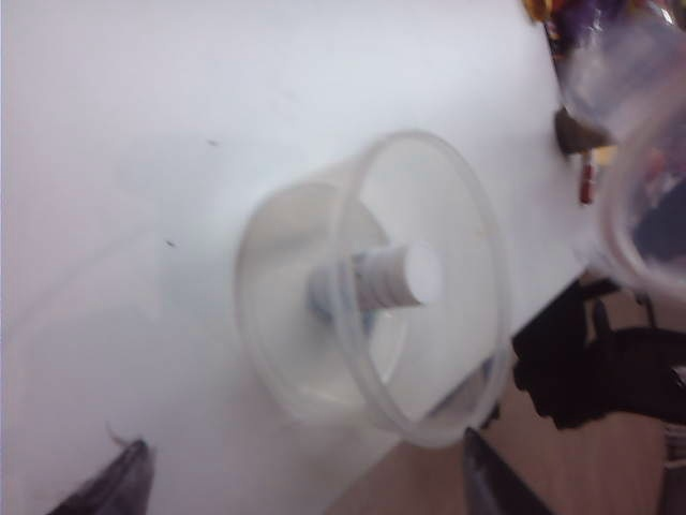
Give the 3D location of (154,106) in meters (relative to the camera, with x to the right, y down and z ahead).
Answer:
(-0.087, -0.067, 0.215)

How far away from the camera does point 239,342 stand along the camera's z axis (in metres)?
0.23

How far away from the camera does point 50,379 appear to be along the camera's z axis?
0.17 meters

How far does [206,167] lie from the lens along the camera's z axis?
0.23 meters

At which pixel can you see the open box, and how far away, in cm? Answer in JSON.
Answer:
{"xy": [370, 291], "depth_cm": 24.2}

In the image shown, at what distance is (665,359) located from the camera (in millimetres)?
1443

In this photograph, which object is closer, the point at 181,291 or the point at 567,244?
the point at 181,291

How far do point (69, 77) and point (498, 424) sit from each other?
85.08 inches

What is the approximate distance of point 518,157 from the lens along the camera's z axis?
56.3 cm

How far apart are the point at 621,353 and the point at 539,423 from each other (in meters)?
1.06

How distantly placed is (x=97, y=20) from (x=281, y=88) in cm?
10.1

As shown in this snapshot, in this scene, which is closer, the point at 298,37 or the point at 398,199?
the point at 298,37

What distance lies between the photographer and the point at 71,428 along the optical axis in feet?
0.56

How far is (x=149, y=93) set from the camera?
0.701 ft

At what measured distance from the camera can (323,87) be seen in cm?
30.6

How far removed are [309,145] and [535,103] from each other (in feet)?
1.51

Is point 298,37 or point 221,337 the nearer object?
point 221,337

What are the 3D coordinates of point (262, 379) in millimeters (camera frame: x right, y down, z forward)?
(-44, 59, 238)
